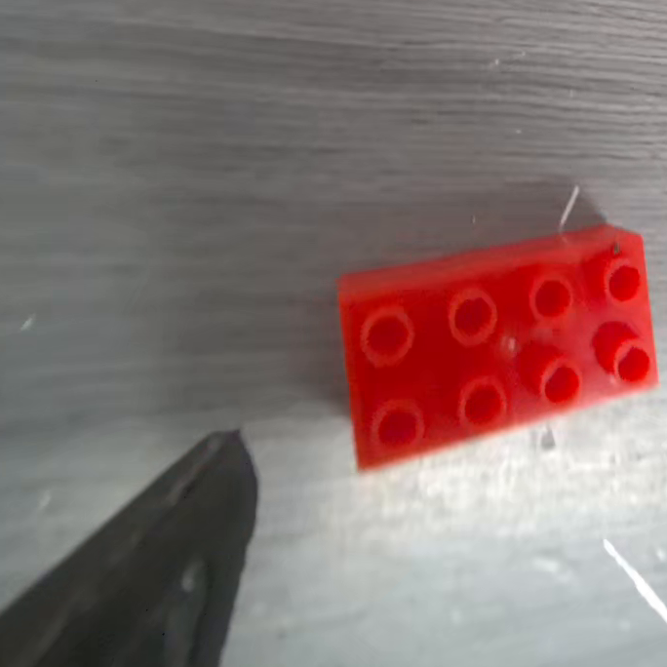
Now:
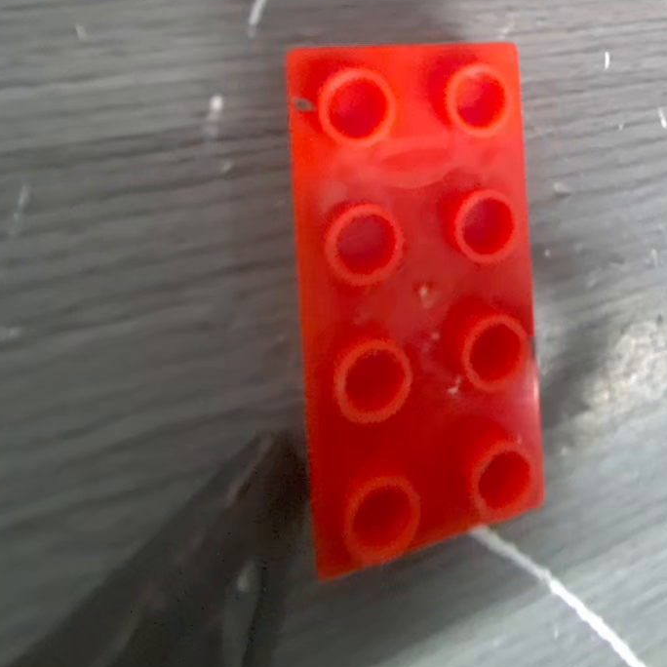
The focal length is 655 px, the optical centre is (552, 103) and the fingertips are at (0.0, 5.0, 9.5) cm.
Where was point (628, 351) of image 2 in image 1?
out of view
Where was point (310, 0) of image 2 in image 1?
[595, 211]
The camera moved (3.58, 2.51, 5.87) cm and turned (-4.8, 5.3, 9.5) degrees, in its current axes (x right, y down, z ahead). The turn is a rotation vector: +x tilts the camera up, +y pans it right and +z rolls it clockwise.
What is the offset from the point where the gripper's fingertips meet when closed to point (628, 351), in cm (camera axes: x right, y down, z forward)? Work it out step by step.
Match in image 1: out of view, so can't triangulate
Depth ≈ 12.2 cm
Right of the camera ≈ 1.4 cm
Down from the camera ≈ 4.3 cm
Offset = (right, down, depth) - fingertips = (1.4, 4.3, 12.2) - (0.0, 5.0, 9.5) = (1.4, -0.7, 2.7) cm
Would the fingertips close on that exact spot? no
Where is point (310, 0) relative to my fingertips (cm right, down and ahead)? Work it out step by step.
Match in image 1: (595, 211)
Lens distortion: small
Without the rotation = (595, 211) rotated by (4.8, -5.3, -9.5) degrees = (547, 152)
Parallax in x = 547 - 310 = 237 px
Pixels from centre = 547 - 552 = -5 px
Depth = (focal length × move right - pixels from centre × move ahead) / parallax = (655 × 3.58 - (-5) × 5.87) / 237 = (2344.9 - (-29.35)) / 237 = 2374.25 / 237 = 10.0 cm
Right of the camera = (x - centre x) × depth / focal length = (310 - 552) × 10.0 / 655 = -3.7 cm
Down from the camera = (y - centre y) × depth / focal length = (0 - 103) × 10.0 / 655 = -1.6 cm
Offset = (right, down, depth) - fingertips = (-3.7, -1.6, 10.0) - (0.0, 5.0, 9.5) = (-3.7, -6.6, 0.5) cm
Would the fingertips close on that exact spot? no
